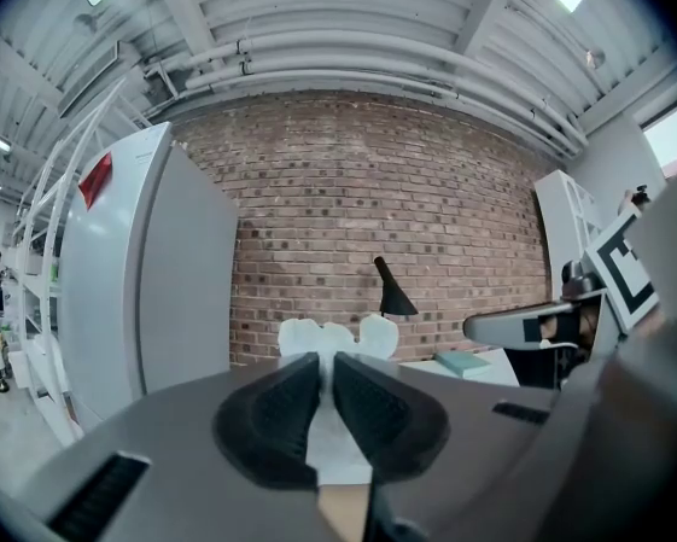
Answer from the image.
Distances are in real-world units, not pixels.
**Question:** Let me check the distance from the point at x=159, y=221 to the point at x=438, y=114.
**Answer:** about 177.7 cm

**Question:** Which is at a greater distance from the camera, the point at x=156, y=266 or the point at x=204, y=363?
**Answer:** the point at x=204, y=363

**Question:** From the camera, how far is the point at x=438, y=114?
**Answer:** about 104.2 cm

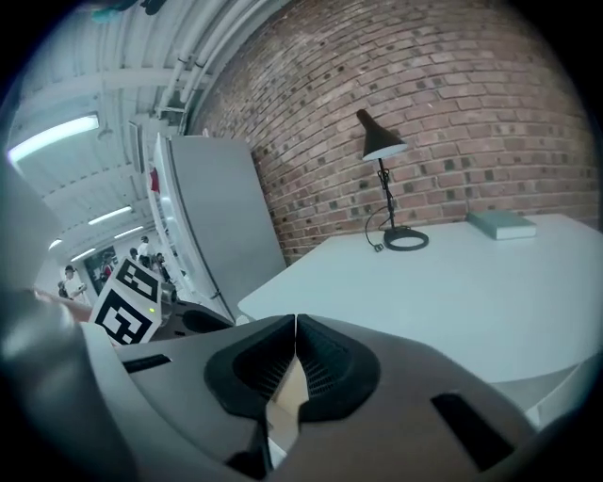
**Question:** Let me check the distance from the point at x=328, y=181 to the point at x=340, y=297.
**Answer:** about 58.9 cm

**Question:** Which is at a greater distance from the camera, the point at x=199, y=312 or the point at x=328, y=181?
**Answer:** the point at x=328, y=181

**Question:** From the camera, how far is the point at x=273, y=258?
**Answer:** about 91.0 cm

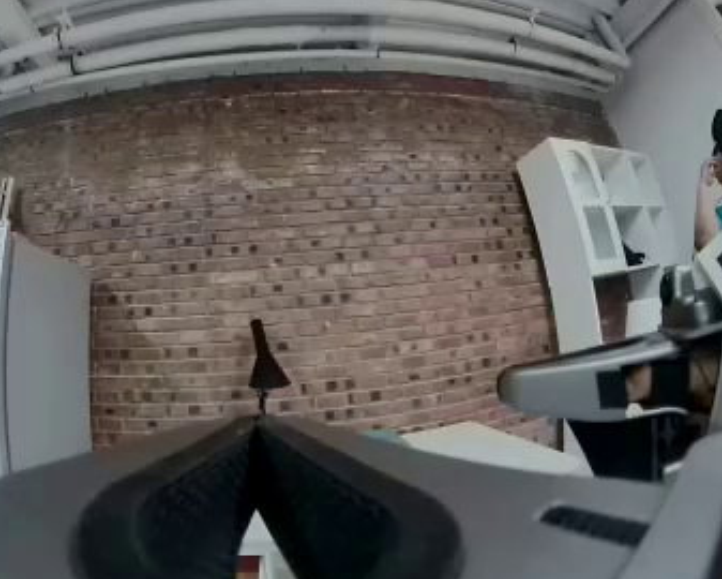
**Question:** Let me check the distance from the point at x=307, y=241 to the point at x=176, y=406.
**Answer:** about 86.7 cm

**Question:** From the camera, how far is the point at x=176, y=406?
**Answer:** about 109.2 cm

